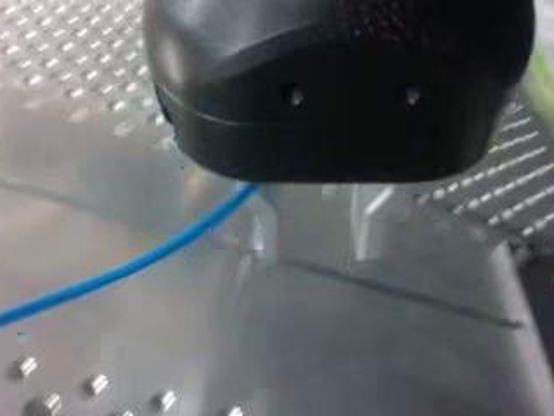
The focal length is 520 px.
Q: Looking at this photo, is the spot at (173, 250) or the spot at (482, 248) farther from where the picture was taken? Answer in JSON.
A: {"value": "spot at (482, 248)"}
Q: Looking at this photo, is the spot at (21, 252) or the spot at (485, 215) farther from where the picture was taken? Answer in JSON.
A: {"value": "spot at (485, 215)"}
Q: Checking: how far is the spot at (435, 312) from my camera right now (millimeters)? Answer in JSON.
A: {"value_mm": 211}
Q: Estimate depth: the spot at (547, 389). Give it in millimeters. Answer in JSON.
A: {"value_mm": 195}
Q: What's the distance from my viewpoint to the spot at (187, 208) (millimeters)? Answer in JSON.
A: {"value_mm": 214}
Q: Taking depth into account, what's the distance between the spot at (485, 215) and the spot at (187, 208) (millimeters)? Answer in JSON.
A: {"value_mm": 160}
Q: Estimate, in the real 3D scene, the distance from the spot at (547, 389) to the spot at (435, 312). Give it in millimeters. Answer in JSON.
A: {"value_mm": 48}
